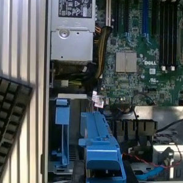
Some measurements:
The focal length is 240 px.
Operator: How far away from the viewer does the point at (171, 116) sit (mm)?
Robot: Along the camera's viewing axis, the point at (171, 116) is 542 millimeters out.
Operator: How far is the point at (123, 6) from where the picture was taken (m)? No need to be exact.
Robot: Seen from the camera, the point at (123, 6) lies at a depth of 0.50 meters.
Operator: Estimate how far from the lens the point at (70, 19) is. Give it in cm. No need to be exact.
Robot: The point at (70, 19) sits 35 centimeters from the camera.
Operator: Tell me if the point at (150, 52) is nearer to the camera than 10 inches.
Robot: no
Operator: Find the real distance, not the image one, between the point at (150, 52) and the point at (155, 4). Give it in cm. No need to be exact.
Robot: The distance of the point at (150, 52) from the point at (155, 4) is about 10 centimeters.
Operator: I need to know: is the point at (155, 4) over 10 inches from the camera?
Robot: yes
